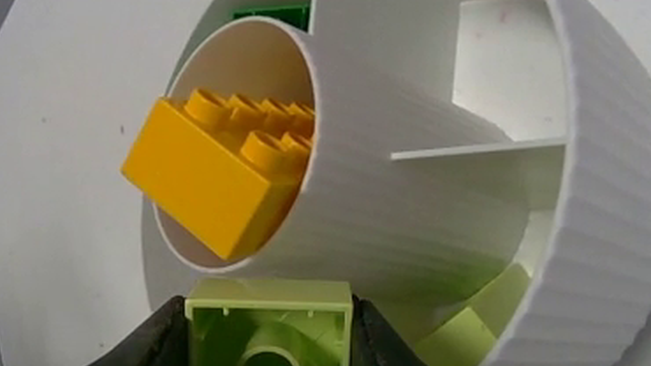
**Question:** If the photo is trimmed a little at a time from the bottom, which of the lime green lego at [270, 340] or the yellow lego at [219, 161] gets cut off first?
**Answer:** The lime green lego

**Question:** If the camera rolled a half turn around its lens axis, which side of the image would the yellow lego at [219, 161] be on, right or left?
**Answer:** Right

